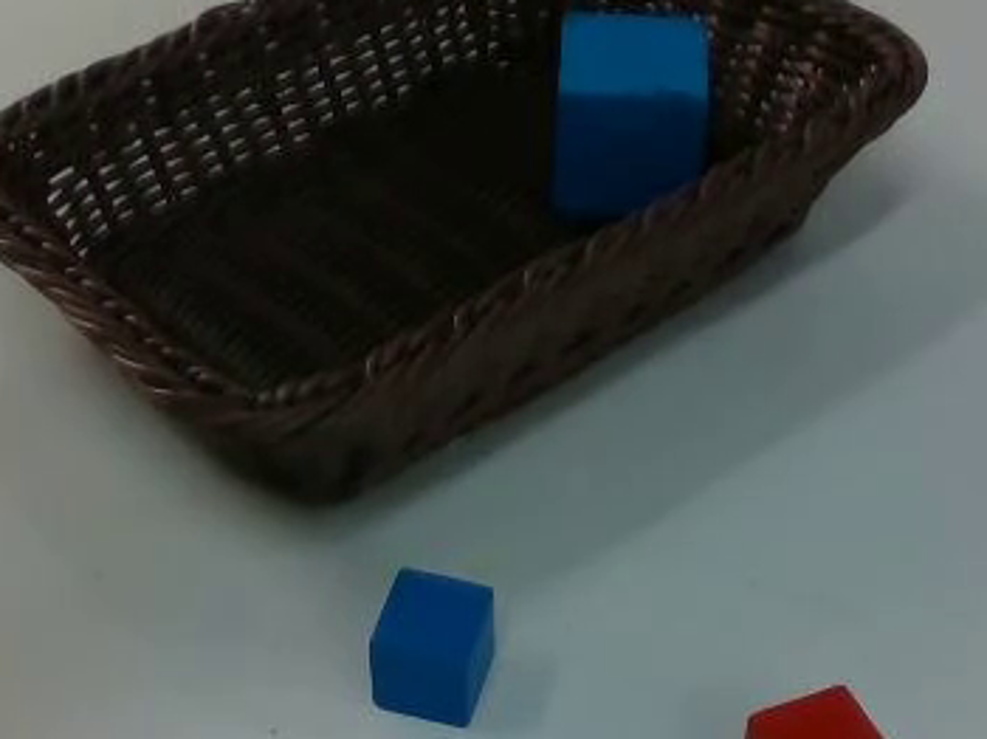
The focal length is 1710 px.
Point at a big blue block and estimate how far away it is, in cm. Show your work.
Location: (630, 69)
Edges: (556, 114), (705, 120)
Apparent size = sqrt((705 - 556)**2 + (120 - 114)**2) = 149 px
Actual size ~ 4.9 cm
Depth = focal length * actual size / apparent size = 1710 * 4.9 / 149 = 56.2 cm
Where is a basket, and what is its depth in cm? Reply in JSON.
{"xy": [286, 204], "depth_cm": 61.4}
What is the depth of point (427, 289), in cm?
58.4
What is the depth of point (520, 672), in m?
0.489
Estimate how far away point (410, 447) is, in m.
0.520
